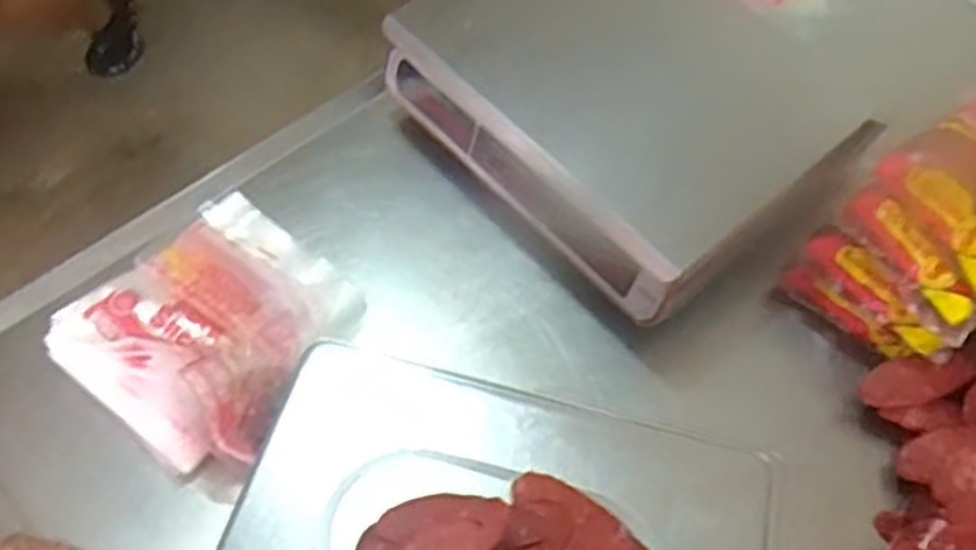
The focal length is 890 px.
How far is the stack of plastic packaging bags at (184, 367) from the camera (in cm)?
70.3
